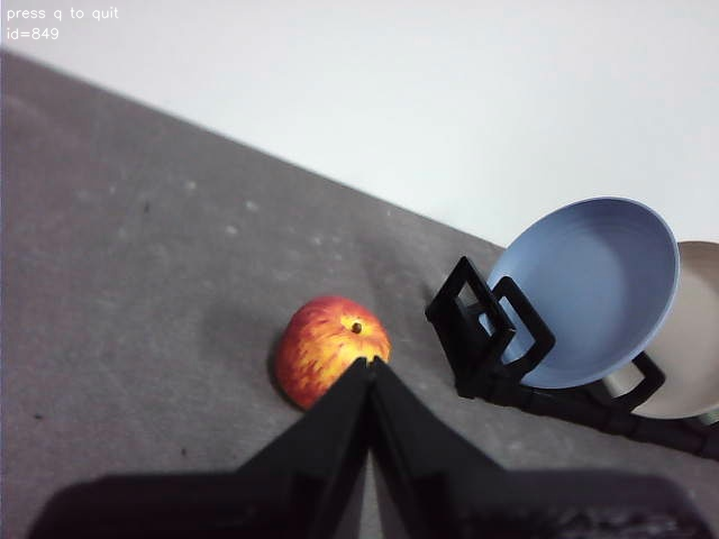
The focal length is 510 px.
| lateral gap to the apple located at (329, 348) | left 2.5 centimetres |
